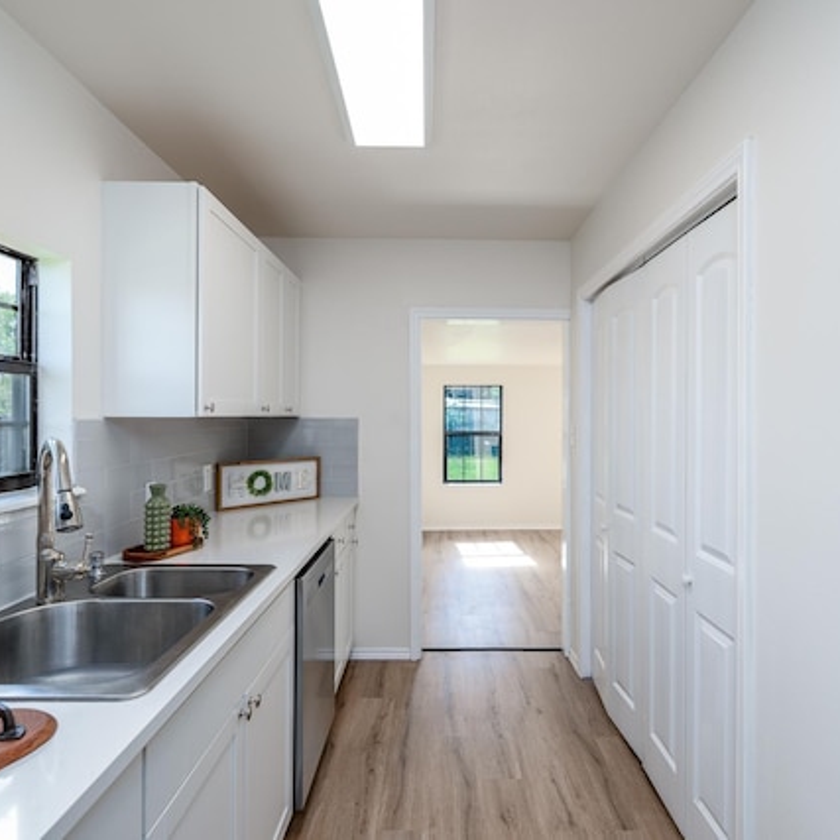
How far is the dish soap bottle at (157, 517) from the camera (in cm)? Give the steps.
Opposite edges: (158, 482), (157, 552)
Real size ≈ 25.2 cm
Size in pixels = sqrt((158 - 157)^2 + (552 - 482)^2) = 70 px
Focal length ≈ 570 px
Depth = focal length * real size / size in pixels = 570 * 25.2 / 70 = 205.2 cm
